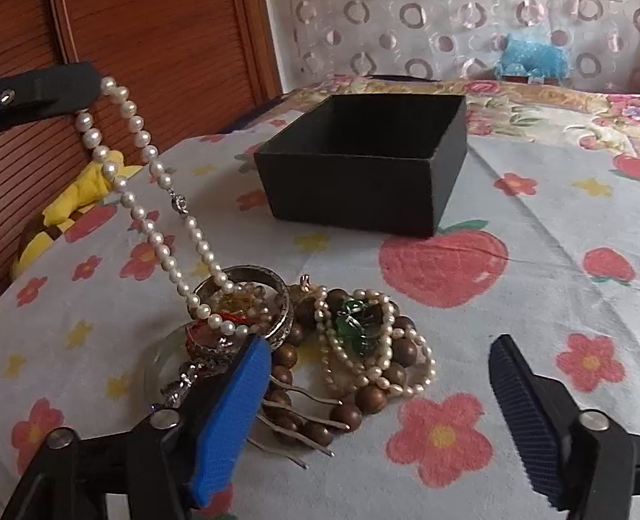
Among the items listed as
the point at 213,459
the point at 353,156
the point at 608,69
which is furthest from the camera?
the point at 608,69

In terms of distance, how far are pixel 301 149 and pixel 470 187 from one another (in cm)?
14.0

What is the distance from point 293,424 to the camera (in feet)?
0.51

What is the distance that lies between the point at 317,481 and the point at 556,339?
13.1 cm

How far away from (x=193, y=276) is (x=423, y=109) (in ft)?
0.75

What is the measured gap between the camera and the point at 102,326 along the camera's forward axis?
0.25 meters

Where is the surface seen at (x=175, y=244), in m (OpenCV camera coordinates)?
(-0.120, -0.011, 0.308)

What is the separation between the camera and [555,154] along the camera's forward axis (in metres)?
0.29

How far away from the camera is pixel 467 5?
158.2cm

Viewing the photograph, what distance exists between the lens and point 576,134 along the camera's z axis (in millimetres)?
874

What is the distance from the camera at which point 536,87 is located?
111.2 centimetres

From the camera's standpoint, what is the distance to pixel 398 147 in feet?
1.10

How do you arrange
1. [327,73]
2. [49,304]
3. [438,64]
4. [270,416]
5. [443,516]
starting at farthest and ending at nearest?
1. [327,73]
2. [438,64]
3. [49,304]
4. [270,416]
5. [443,516]

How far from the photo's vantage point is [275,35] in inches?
84.37

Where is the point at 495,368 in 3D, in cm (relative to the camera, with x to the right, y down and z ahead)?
(4.9, 3.2, 10.0)

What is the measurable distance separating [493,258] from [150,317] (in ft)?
0.74

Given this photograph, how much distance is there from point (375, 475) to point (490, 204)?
20.2cm

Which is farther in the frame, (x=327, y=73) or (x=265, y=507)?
(x=327, y=73)

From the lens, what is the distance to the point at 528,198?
0.835 feet

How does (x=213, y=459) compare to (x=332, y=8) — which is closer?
(x=213, y=459)

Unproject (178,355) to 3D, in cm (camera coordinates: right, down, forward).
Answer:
(-8.4, 5.5, 21.5)

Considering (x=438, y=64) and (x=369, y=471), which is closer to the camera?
(x=369, y=471)

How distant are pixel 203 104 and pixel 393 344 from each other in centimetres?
120.4
